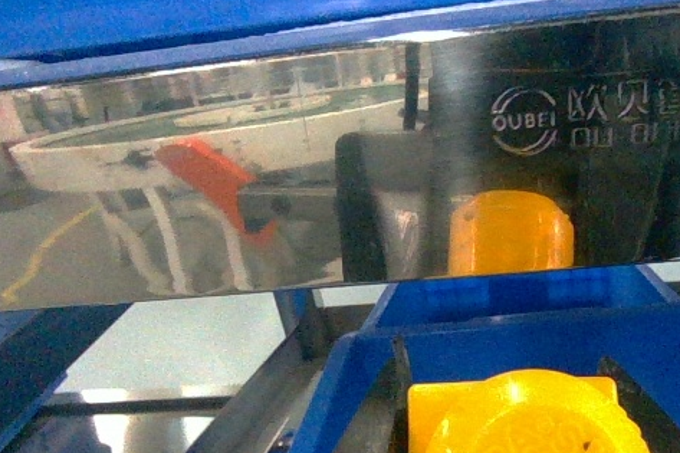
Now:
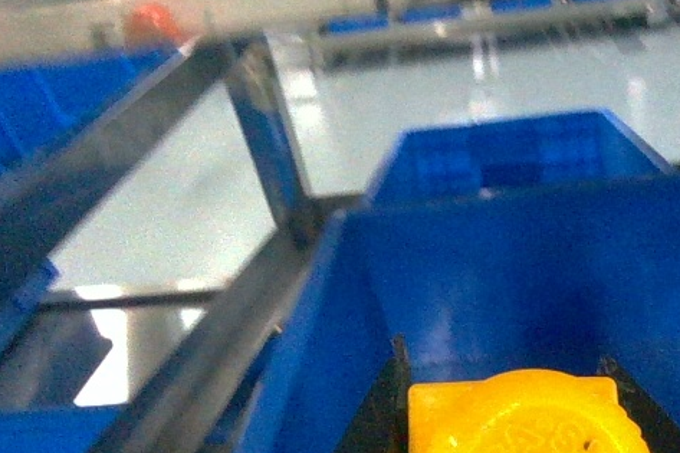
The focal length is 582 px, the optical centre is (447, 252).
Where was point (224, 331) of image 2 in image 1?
[227, 446]
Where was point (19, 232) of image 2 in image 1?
[38, 346]
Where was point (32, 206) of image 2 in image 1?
[54, 320]
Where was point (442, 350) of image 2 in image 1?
out of view
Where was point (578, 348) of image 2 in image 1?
out of view
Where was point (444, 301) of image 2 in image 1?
hidden
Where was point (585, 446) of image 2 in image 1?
on the gripper
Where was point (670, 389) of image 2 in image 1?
out of view
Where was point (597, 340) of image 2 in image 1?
out of view
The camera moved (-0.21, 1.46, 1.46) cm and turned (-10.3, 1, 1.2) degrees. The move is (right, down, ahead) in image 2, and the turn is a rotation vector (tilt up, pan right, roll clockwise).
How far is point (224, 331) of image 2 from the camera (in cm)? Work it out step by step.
Same point in image 1: (227, 446)
Lens distortion: small
With the camera's turn undone = (227, 446) rotated by (10.3, -1, -1.2) degrees = (228, 340)
Parallax in y = 340 - 331 = 9 px, too small to triangulate
Depth: about 69.2 cm
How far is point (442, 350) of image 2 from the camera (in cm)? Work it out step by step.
Same point in image 1: out of view, so can't triangulate
Depth: about 57.4 cm
